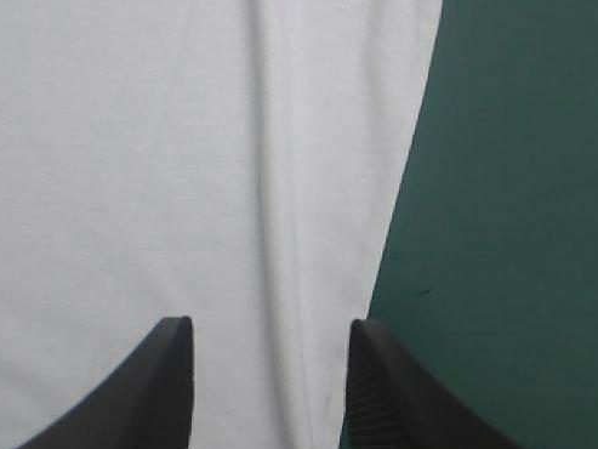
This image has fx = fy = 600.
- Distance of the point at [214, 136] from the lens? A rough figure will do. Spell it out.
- thirty-three centimetres
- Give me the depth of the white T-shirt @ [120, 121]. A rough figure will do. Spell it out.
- thirty-four centimetres
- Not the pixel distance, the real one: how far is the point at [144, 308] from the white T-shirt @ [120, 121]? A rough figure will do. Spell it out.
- eleven centimetres
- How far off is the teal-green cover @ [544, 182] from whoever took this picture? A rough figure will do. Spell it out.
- thirty-two centimetres
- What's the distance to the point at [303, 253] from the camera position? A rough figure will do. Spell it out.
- thirty-two centimetres
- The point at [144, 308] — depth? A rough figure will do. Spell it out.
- thirty-three centimetres
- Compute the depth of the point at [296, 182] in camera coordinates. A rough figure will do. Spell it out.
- thirty-three centimetres
